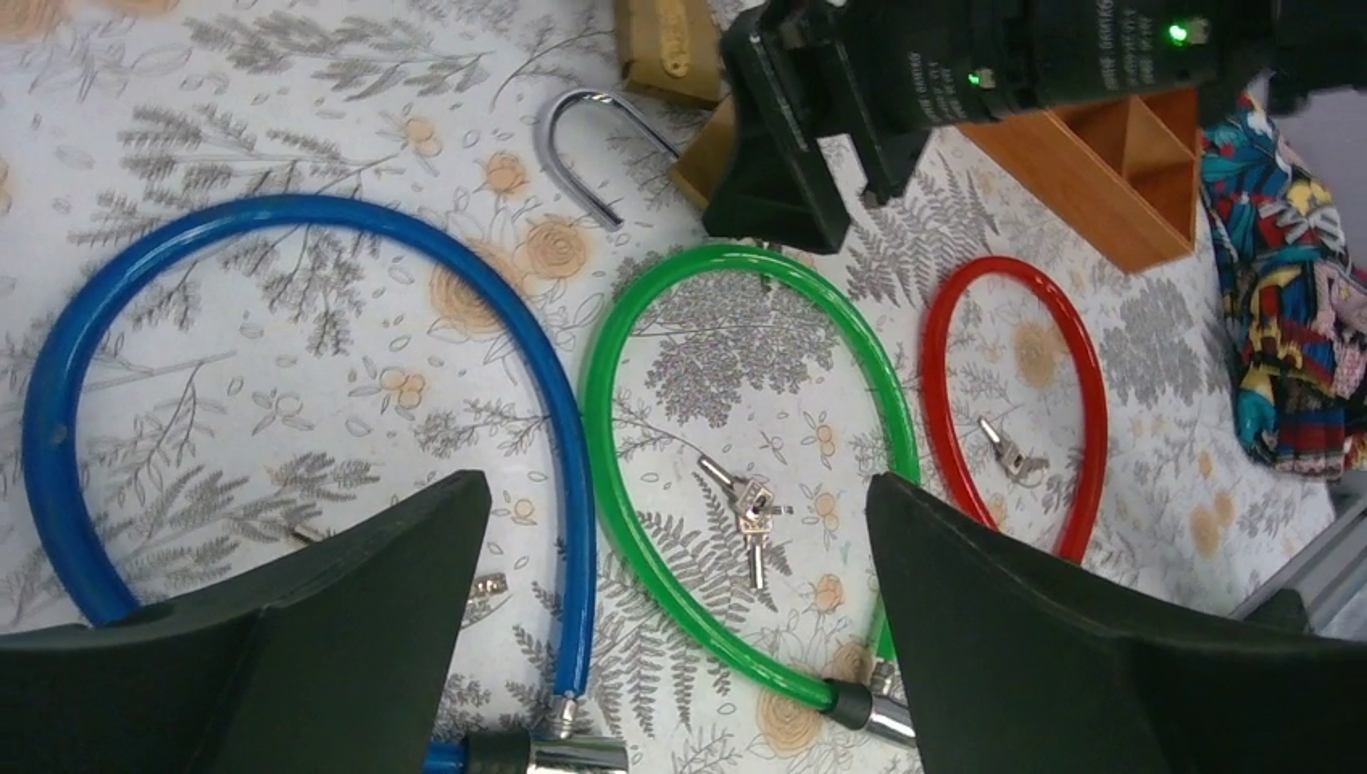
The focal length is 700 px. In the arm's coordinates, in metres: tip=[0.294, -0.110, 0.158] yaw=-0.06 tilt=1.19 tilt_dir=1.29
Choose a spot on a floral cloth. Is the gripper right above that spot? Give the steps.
Floral cloth: pixel (305, 382)
Spot straight below the gripper: (502, 525)
Gap right in the image ≈ -0.075 m
Gap up in the image ≈ 0.049 m
Image right, in the arm's axes = (cos(yaw), sin(yaw)) = (cos(-0.06), sin(-0.06)) = (0.998, -0.060)
Image up, in the arm's axes = (-sin(yaw), cos(yaw)) = (0.060, 0.998)
Move = gap right * image right + gap up * image up = -0.075 * (0.998, -0.060) + 0.049 * (0.060, 0.998) = (-0.072, 0.053) m
Target = tip + move = (0.294, -0.110) + (-0.072, 0.053) = (0.222, -0.057) m
Distance to move = sqrt((-0.072)^2 + 0.053^2) = 0.089 m
Lined up (within 0.02 m)? 0.089 >= 0.02, so no
